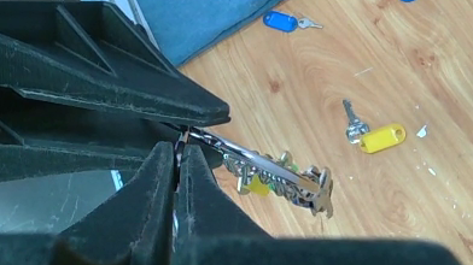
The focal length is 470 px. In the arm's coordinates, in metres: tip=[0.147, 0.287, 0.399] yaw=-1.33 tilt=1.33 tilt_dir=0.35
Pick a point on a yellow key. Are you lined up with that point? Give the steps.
Yellow key: pixel (391, 134)
Where the gripper would land if lowered straight down: (348, 263)
Error right in the picture ≈ 0.061 m
Error up in the picture ≈ 0.127 m
Picture right, in the arm's axes = (cos(yaw), sin(yaw)) = (cos(-1.33), sin(-1.33)) = (0.238, -0.971)
Picture up, in the arm's axes = (-sin(yaw), cos(yaw)) = (0.971, 0.238)
Move = error right × picture right + error up × picture up = 0.061 × (0.238, -0.971) + 0.127 × (0.971, 0.238) = (0.138, -0.029) m
Target = tip + move = (0.147, 0.287) + (0.138, -0.029) = (0.285, 0.258) m
Distance to move = √(0.138² + (-0.029)²) = 0.141 m
Lined up (within 0.02 m)? 0.141 ≥ 0.02, so no
